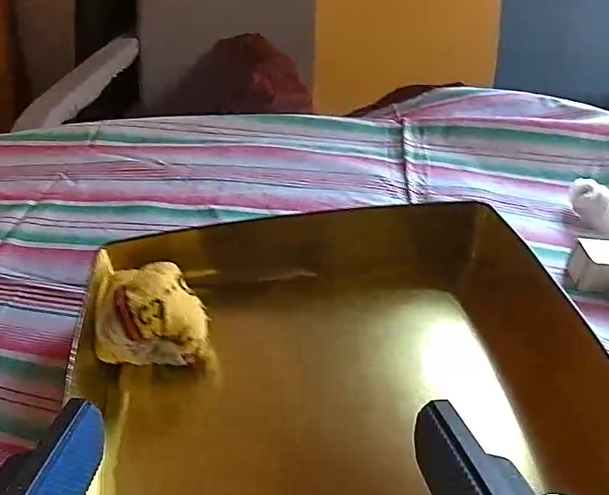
The gold tray seen at x=574, y=327 and point x=488, y=251: which one is nearer to the camera?
A) point x=488, y=251 B) the gold tray seen at x=574, y=327
B)
Point x=92, y=344 and point x=14, y=323: which one is nearer to the camera?
A) point x=92, y=344 B) point x=14, y=323
A)
Point x=313, y=480 and point x=121, y=73: which one is nearer to the camera?
A) point x=313, y=480 B) point x=121, y=73
A)
Point x=315, y=375 and point x=130, y=209: which one is nearer to the camera?
A) point x=315, y=375 B) point x=130, y=209
A)
